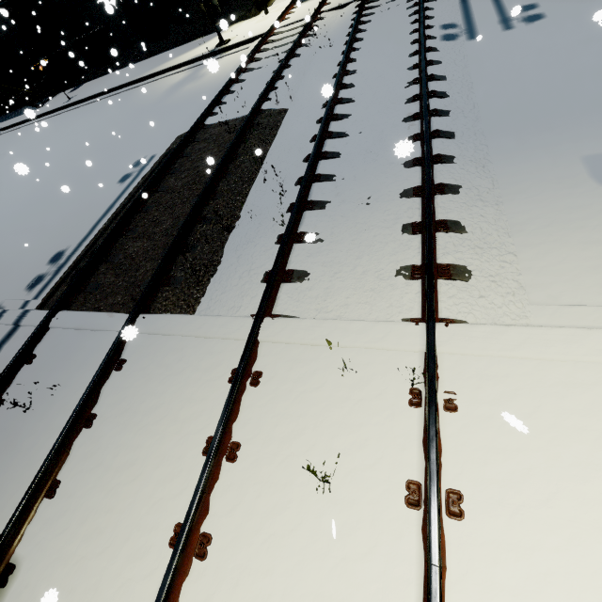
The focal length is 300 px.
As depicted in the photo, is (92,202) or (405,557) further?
(92,202)

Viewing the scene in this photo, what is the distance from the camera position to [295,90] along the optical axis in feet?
30.2

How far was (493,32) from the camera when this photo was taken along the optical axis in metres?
7.53

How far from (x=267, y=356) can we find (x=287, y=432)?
94cm

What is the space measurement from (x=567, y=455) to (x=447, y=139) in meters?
5.05

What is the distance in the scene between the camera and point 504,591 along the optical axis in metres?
2.06

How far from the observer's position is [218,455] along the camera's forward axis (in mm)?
3148

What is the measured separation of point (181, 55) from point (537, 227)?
20.9 m

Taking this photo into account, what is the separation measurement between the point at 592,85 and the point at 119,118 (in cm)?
1671

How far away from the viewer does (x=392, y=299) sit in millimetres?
3701

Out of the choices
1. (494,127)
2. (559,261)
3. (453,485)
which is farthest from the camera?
(494,127)

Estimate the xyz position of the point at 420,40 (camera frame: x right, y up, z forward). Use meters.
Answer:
(3.04, 6.59, 7.63)

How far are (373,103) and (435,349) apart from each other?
6.36 m

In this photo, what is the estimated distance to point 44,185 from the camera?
38.0 feet

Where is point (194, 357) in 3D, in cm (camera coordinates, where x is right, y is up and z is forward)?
(-144, -77, 406)

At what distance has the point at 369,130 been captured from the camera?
6.30 meters

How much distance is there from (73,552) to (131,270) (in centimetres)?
442

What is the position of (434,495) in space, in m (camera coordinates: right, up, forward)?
(1.03, -1.51, 2.34)

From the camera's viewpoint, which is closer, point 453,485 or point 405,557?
point 405,557

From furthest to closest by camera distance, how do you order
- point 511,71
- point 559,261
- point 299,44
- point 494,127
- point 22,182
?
point 22,182
point 299,44
point 511,71
point 494,127
point 559,261

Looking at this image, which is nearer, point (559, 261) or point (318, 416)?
point (318, 416)

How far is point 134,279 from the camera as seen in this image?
5.74m

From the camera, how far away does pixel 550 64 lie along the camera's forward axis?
596 cm
